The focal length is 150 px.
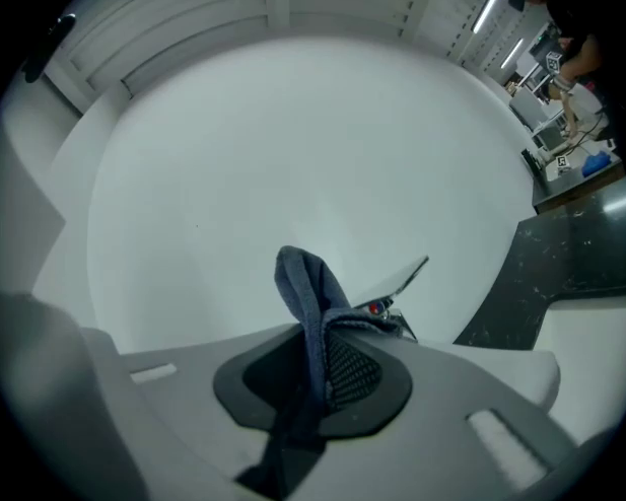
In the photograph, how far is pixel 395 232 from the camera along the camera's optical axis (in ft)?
0.735

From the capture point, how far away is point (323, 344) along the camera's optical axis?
89 mm

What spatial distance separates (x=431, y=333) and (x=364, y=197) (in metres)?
0.248

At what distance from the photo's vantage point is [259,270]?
203mm

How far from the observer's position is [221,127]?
26.1 centimetres

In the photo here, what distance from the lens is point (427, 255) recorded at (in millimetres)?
218

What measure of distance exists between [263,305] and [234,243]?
0.097 metres

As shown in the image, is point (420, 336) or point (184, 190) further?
point (184, 190)

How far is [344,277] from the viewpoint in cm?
20.7

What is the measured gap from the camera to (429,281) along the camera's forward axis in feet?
0.686

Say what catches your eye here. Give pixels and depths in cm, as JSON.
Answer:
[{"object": "faucet lever", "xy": [406, 280], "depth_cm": 20.9}, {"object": "cloth", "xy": [313, 297], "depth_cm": 10.0}]

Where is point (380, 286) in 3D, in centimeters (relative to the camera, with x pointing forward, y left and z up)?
(20.6, -9.7, -5.2)

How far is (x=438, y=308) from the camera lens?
7.86 inches

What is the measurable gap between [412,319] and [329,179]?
0.851 feet

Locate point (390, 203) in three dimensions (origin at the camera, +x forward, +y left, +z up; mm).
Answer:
(235, -129, 79)

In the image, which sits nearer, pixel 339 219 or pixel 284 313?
pixel 284 313

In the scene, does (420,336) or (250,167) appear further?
(250,167)

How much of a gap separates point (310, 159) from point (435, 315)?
0.338m
